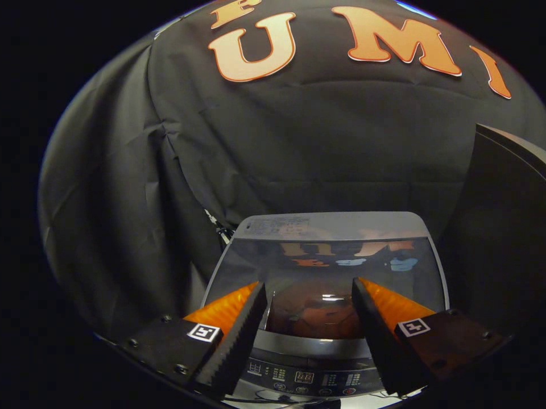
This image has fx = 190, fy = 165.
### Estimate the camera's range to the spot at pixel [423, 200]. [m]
Roughly 0.482 m.

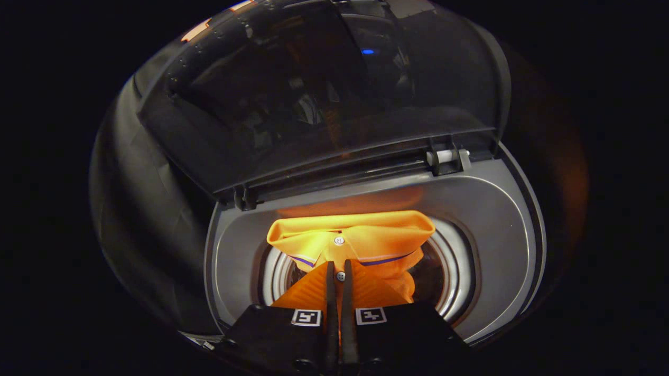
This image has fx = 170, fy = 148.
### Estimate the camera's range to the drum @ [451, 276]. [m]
Roughly 0.121 m.

